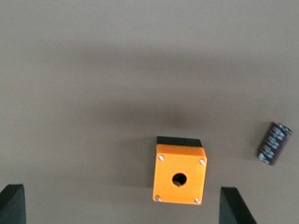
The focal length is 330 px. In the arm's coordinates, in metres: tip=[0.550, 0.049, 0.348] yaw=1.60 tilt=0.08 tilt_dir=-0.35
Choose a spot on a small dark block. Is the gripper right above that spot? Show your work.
Small dark block: pixel (273, 142)
Where the gripper would land: (144, 70)
Offset right in the picture: about 0.195 m
Offset up in the picture: about -0.110 m
Picture right, in the arm's axes = (cos(yaw), sin(yaw)) = (cos(1.60), sin(1.60)) = (-0.029, 1.000)
Picture up, in the arm's axes = (-sin(yaw), cos(yaw)) = (-1.000, -0.029)
Move = offset right * picture right + offset up * picture up = 0.195 * (-0.029, 1.000) + (-0.110) * (-1.000, -0.029) = (0.104, 0.198) m
Target = tip + move = (0.550, 0.049) + (0.104, 0.198) = (0.654, 0.247) m
Distance to move = sqrt(0.104^2 + 0.198^2) = 0.224 m
Lined up (within 0.02 m)? 0.224 >= 0.02, so no
